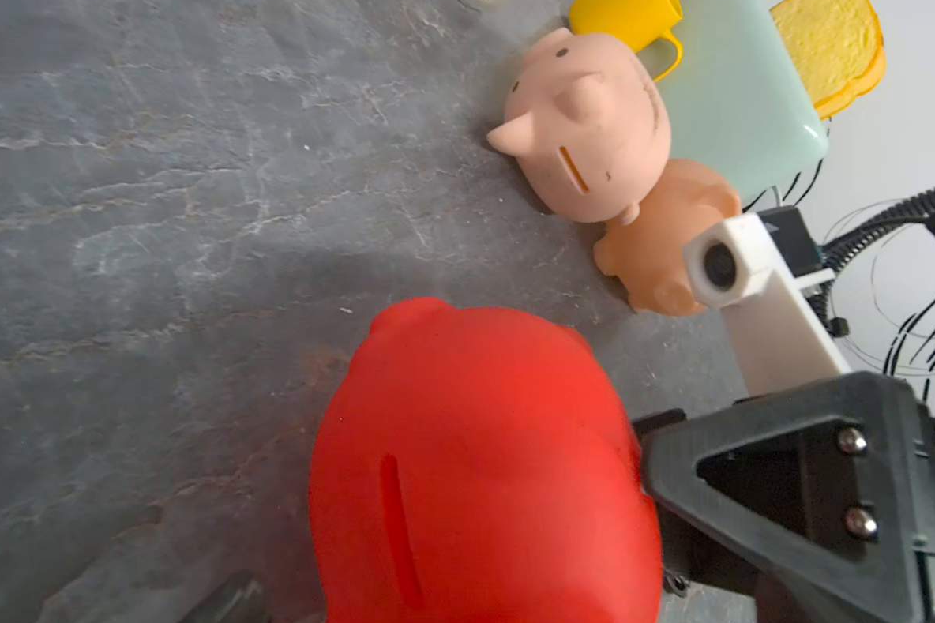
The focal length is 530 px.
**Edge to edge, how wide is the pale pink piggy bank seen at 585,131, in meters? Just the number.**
0.106

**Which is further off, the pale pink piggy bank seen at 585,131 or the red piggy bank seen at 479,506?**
pale pink piggy bank

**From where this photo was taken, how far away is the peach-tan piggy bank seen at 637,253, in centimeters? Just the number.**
38.4

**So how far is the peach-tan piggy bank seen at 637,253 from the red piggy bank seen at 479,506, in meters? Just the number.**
0.289

